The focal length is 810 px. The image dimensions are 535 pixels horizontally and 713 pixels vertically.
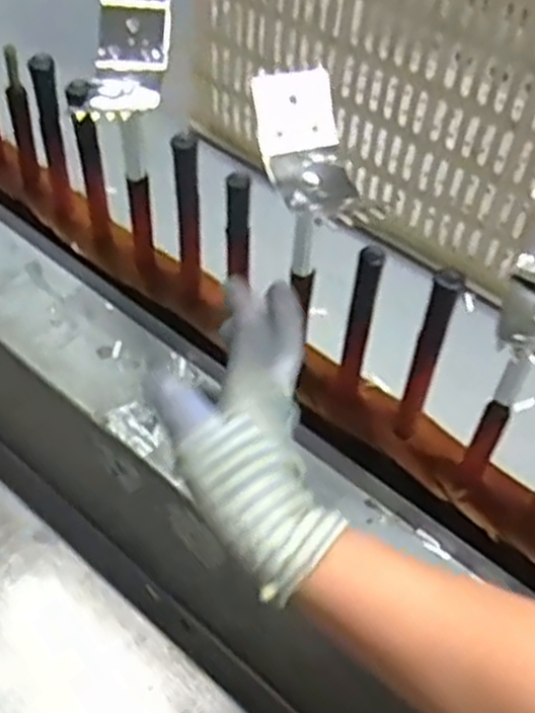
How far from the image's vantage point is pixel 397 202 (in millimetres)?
680

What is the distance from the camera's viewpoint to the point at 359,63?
0.625 m

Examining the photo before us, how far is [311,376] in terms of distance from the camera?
0.576 m

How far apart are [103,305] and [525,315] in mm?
350

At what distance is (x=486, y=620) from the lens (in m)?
0.380

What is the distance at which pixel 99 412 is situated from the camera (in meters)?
0.575

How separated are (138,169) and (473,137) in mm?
243

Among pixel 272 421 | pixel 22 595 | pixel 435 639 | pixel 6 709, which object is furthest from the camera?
pixel 22 595

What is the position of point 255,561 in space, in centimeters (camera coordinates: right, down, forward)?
(-0.6, 10.5, 40.5)

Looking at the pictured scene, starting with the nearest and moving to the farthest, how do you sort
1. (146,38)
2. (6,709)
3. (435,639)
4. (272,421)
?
(435,639), (272,421), (146,38), (6,709)

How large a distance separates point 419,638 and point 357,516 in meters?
0.153

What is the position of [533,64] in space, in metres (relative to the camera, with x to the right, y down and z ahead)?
(0.170, -0.186, 0.531)

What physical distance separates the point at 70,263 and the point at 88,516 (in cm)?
21.7

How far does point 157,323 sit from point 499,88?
0.973 feet

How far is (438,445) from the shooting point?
55.2cm

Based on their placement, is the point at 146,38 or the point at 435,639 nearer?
the point at 435,639

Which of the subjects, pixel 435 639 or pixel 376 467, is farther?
pixel 376 467

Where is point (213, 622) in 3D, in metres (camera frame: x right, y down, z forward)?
(-0.044, 0.214, 0.636)

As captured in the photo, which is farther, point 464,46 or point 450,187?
point 450,187

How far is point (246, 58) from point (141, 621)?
476 millimetres

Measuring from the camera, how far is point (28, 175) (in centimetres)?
69.0

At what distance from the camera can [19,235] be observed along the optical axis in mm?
683

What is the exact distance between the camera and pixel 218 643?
63.8cm
